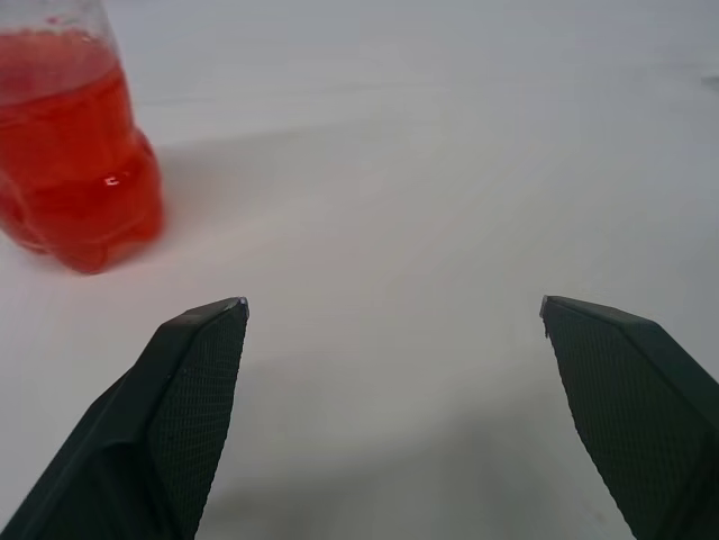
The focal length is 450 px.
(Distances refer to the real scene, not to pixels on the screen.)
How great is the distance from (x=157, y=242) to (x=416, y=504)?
0.437ft

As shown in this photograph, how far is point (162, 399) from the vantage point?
6.2cm

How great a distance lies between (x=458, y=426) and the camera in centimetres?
12.4

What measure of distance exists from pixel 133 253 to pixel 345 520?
0.126 metres

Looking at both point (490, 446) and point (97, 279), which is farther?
point (97, 279)

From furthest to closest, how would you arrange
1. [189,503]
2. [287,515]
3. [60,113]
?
[60,113] > [287,515] > [189,503]

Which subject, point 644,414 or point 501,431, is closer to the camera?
point 644,414

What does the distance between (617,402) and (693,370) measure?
1.3cm

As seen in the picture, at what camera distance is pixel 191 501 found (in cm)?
6.9

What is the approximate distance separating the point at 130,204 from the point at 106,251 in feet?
0.066

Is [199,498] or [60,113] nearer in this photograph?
[199,498]

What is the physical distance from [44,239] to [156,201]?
1.61 inches

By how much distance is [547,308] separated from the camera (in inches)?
3.99

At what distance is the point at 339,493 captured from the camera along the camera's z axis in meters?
0.107

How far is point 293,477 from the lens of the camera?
10.2cm

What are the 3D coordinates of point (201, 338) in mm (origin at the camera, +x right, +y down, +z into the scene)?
(-27, 11, 76)

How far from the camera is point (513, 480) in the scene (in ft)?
0.354

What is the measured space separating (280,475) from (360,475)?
0.023 m

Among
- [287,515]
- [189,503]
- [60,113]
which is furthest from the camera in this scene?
[60,113]

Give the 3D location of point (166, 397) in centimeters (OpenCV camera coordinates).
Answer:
(-2.7, 1.8, 6.3)

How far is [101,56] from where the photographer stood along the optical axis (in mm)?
136

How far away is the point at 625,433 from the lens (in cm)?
7.3

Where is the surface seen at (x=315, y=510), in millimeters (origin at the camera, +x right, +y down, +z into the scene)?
(-10, 54, 100)
